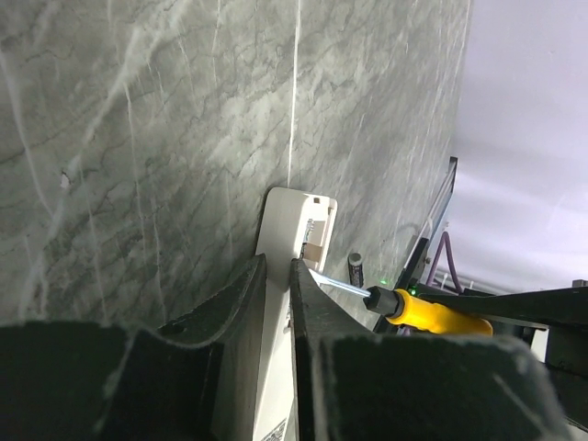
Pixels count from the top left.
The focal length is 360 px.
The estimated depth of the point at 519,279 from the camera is 71.6 cm.
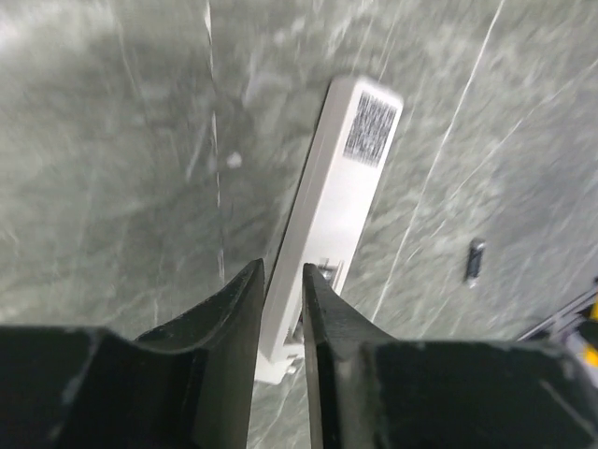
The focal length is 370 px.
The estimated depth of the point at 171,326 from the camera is 8.6 cm.
